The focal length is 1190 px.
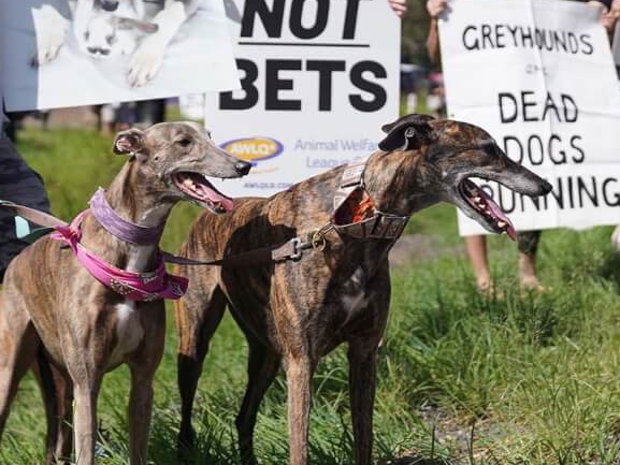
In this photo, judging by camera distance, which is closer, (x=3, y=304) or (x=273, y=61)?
(x=3, y=304)

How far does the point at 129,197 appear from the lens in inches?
135

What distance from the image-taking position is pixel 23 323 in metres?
3.83

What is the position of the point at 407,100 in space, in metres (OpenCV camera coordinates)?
(4.39, -5.93, 53.20)

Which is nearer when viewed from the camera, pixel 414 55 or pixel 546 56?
pixel 546 56

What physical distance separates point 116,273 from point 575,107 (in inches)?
161

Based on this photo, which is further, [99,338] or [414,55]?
[414,55]

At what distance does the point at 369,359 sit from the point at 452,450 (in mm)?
969

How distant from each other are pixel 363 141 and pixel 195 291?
80.2 inches

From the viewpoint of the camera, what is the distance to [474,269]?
6977mm

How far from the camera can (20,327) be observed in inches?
151

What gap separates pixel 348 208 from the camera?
11.0ft

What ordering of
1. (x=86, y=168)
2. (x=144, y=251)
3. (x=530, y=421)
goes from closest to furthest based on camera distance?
(x=144, y=251)
(x=530, y=421)
(x=86, y=168)

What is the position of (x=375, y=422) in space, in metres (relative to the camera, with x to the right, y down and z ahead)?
(0.25, 0.73, 4.65)

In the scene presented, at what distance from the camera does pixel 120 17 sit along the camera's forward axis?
4.61 metres

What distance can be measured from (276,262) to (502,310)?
8.97ft

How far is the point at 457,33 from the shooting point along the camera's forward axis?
6.46 meters

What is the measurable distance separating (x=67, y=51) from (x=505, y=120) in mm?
2794

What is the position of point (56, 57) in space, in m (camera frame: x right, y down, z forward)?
(-0.97, -0.67, 4.53)

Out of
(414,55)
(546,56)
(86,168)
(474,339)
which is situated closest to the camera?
(474,339)

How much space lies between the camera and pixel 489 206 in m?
3.42

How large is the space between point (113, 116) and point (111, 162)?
1257cm

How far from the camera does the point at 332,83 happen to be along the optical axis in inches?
223
